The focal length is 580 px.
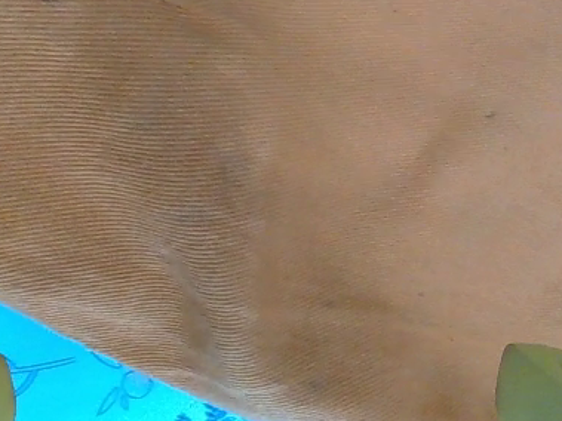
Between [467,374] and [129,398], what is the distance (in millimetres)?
119

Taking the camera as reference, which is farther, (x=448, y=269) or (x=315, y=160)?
(x=448, y=269)

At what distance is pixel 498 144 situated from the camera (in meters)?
0.216

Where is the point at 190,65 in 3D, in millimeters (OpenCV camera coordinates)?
(-26, -42, 165)

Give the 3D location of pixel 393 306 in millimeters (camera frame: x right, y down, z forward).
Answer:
(38, 32, 203)

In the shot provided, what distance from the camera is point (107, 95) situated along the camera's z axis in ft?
0.511

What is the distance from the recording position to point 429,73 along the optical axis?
20.1cm

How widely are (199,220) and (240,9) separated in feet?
0.212

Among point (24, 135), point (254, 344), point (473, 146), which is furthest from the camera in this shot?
point (473, 146)

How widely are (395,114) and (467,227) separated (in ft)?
0.170

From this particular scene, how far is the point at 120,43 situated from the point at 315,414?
0.406ft

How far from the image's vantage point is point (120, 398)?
0.184m

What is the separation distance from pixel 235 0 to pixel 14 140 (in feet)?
0.248

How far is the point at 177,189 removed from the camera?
0.165m

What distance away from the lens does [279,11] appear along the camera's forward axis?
17.6cm

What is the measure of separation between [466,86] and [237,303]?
0.366ft

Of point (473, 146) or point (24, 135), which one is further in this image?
point (473, 146)

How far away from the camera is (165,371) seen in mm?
172

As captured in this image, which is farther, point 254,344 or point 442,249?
point 442,249

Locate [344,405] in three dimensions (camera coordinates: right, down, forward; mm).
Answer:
(19, 60, 186)

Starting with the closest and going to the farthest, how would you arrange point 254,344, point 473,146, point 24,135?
point 24,135 → point 254,344 → point 473,146

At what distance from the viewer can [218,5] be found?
0.167 meters

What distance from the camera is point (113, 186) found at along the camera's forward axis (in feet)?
0.523
